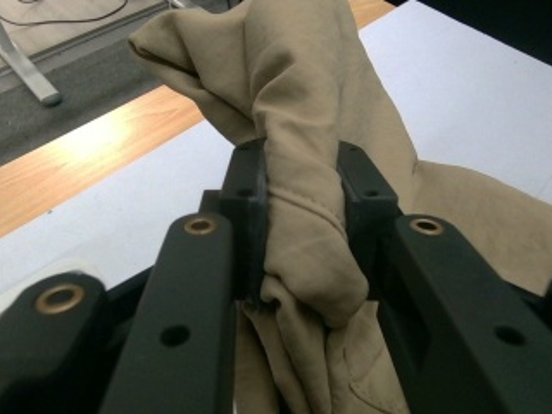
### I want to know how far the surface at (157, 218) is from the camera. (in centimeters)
32.6 centimetres

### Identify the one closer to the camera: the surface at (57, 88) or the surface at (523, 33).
The surface at (523, 33)

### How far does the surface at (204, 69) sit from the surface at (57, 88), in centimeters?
153.2 centimetres

